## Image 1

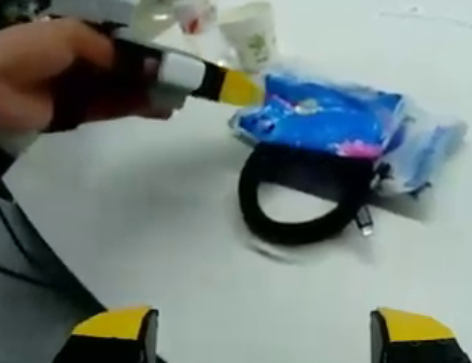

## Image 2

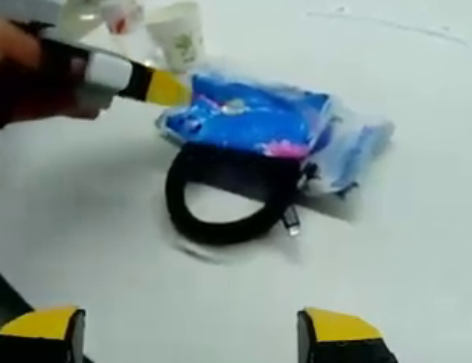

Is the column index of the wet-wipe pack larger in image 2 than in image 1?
no

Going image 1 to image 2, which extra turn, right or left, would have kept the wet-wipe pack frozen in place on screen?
left

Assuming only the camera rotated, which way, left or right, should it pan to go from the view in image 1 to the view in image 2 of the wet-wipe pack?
right

